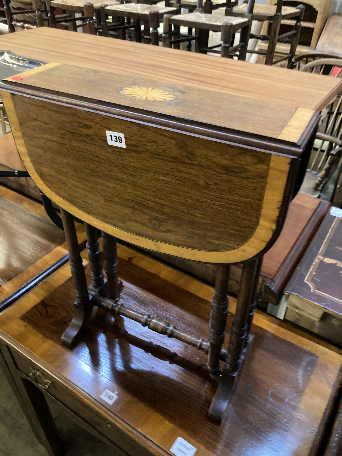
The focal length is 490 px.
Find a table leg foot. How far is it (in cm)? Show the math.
Location: (226, 388)
Endpoints: (212, 418), (251, 335)
Apparent size = √((251 - 212)² + (418 - 335)²) = 92 px
True size ≈ 21.0 cm
Depth = focal length × true size / apparent size = 490 × 21.0 / 92 = 111.8 cm
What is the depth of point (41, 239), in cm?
164.1
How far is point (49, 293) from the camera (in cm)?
140.4
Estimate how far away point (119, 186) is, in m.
0.953
